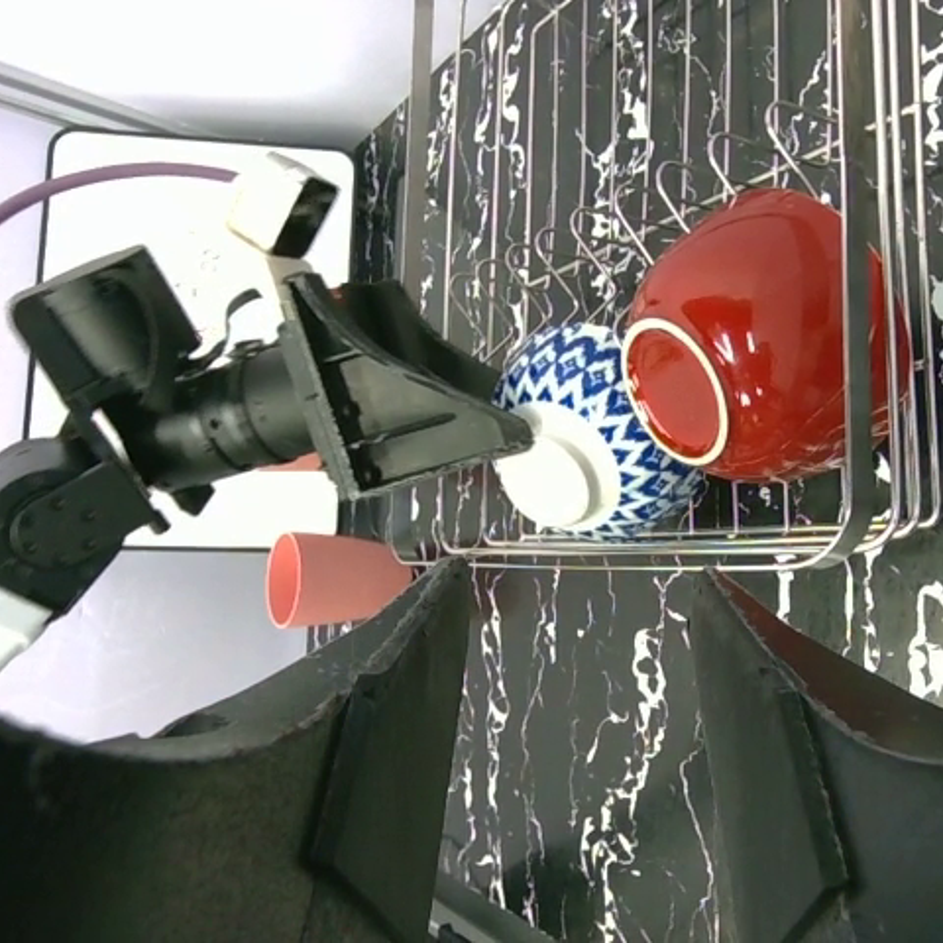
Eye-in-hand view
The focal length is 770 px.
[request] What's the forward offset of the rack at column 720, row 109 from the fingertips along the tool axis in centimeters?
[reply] Approximately 36.1 centimeters
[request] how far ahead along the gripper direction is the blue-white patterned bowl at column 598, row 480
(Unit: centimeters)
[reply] Approximately 14.4 centimeters
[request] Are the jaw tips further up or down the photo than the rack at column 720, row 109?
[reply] Down
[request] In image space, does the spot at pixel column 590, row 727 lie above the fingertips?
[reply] No
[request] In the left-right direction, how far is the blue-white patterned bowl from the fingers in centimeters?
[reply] Right 1.0 centimeters
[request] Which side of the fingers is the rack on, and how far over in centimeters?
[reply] Right 8.2 centimeters
